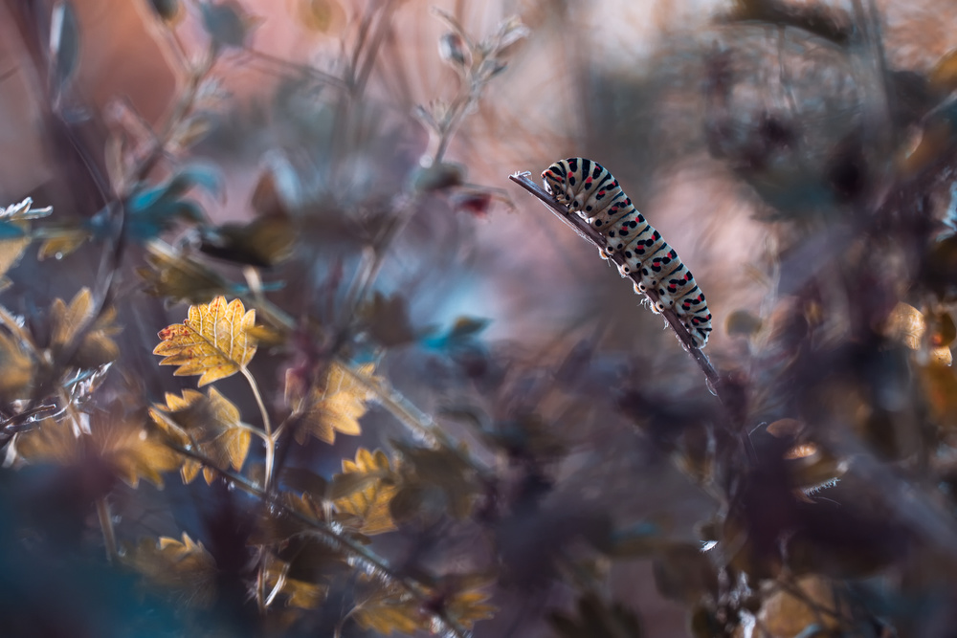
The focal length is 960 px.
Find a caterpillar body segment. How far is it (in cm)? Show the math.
Location: (630, 239)
Endpoints: (559, 161), (710, 331)
Apparent span = √((710 - 559)² + (331 - 161)²) = 227 px
Physical span ≈ 3.9 cm
Distance from the camera = focal length × physical span / apparent span = 960 × 3.9 / 227 = 16.5 cm
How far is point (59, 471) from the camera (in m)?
0.113
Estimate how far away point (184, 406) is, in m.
0.128
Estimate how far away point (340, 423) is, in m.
0.137
